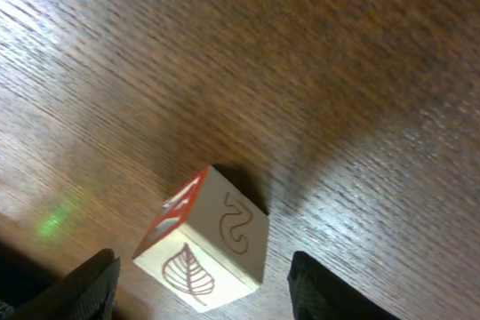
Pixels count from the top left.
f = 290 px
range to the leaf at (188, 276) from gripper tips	10 millimeters
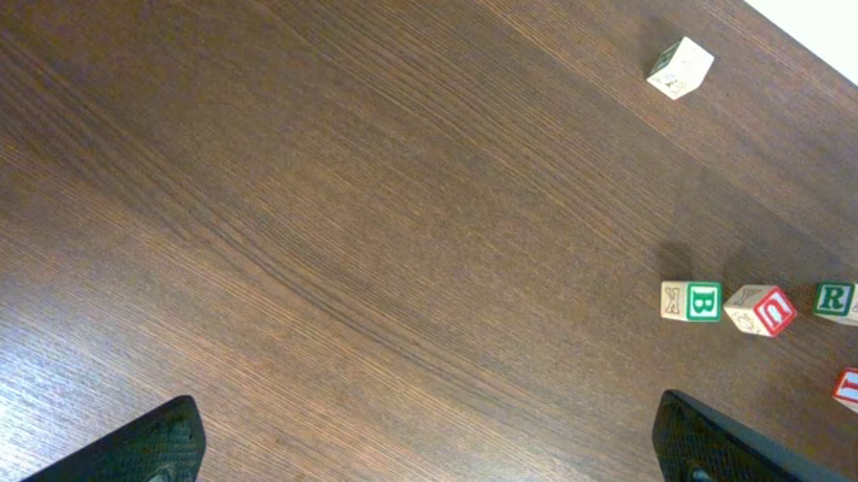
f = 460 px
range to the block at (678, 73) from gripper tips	372 millimeters
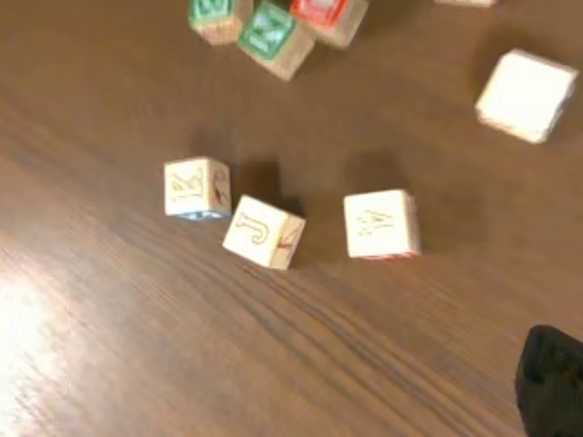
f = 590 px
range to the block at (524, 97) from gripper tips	228 millimeters
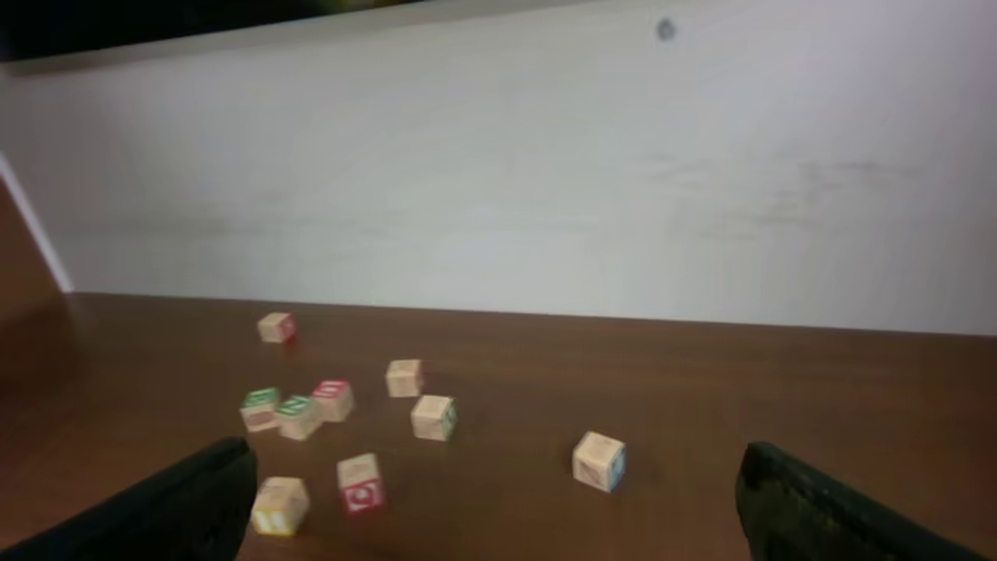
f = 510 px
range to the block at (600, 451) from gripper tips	336 millimeters
